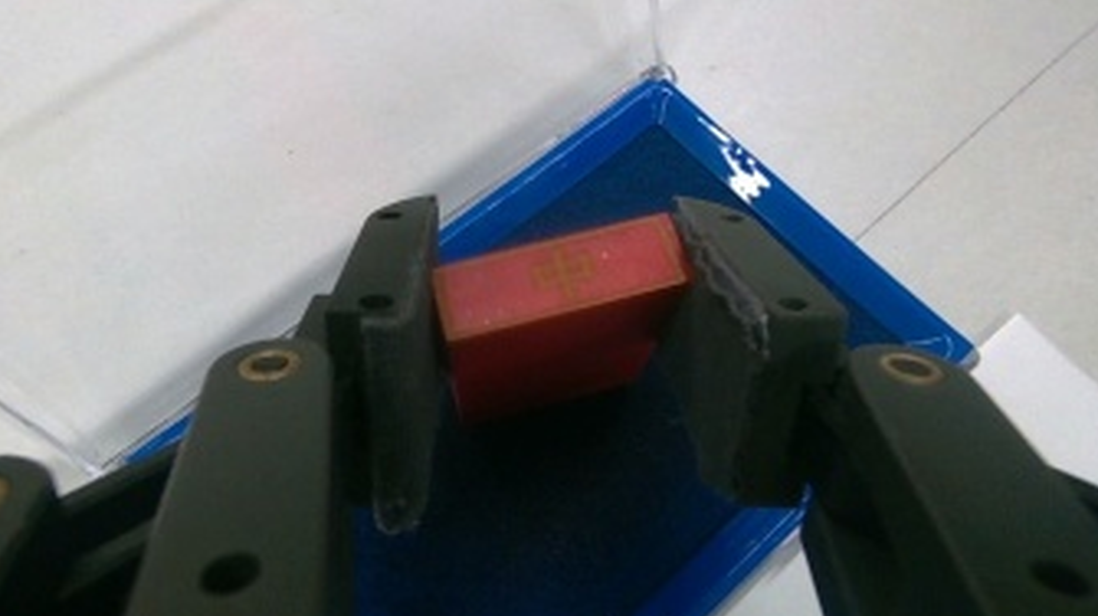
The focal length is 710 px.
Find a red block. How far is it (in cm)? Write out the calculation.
Location: (562, 312)
Edges: (448, 345), (687, 287)
Size in pixels = √((687 − 448)² + (345 − 287)²) = 246 px
Actual size ≈ 3.0 cm
Distance = focal length × actual size ÷ size in pixels = 710 × 3.0 ÷ 246 = 8.7 cm
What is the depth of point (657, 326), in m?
0.095
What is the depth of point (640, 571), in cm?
11.6
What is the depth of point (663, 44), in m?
0.176
